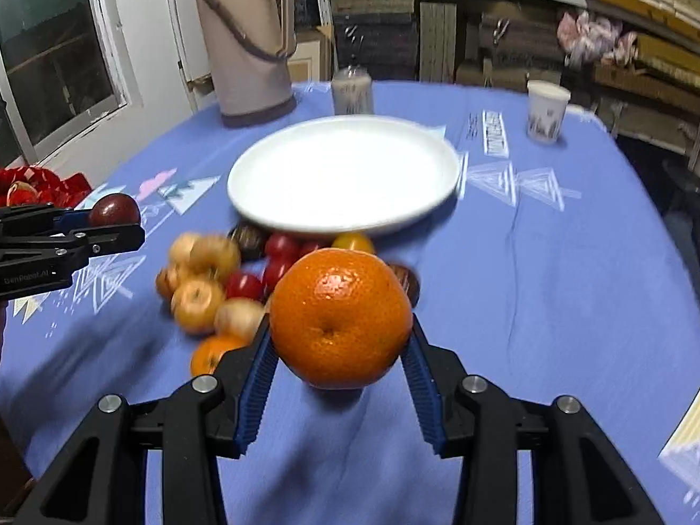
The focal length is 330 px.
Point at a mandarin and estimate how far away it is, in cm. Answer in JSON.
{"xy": [342, 319], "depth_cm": 9.3}
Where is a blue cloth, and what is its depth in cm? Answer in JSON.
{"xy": [554, 278], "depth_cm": 23.5}
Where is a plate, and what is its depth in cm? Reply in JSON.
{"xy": [350, 173], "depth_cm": 38.4}
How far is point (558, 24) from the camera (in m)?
0.891
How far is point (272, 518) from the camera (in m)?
0.131
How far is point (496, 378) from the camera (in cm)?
18.4
